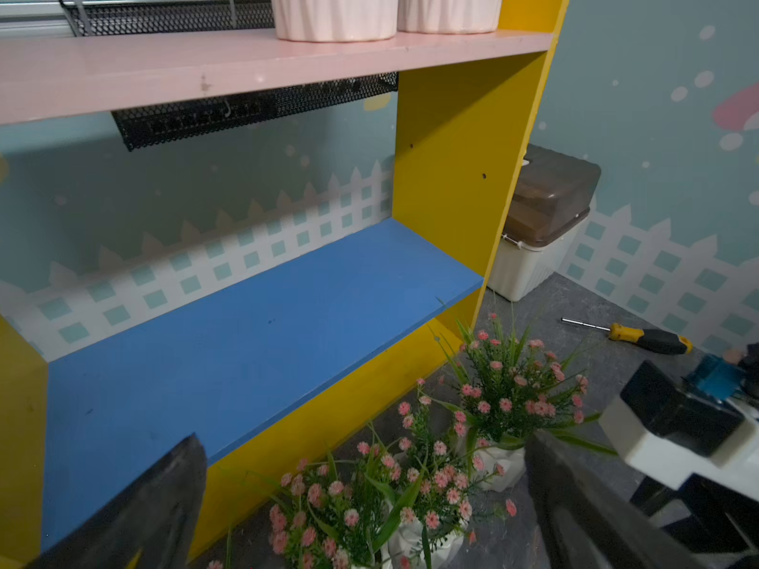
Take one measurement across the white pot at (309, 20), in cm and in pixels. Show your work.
Actual size ≈ 8.3 cm
Opposite edges: (274, 21), (396, 21)
Size in pixels = 396 − 274 = 122 px
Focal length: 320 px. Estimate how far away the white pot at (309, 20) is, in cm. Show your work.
Distance = focal length × actual size / size in pixels = 320 × 8.3 / 122 = 21.8 cm
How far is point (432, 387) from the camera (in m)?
0.477
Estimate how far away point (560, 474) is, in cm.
7.5
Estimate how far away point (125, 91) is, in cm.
12.9
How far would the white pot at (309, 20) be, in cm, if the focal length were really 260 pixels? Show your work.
Distance = focal length × actual size / size in pixels = 260 × 8.3 / 122 = 17.7 cm
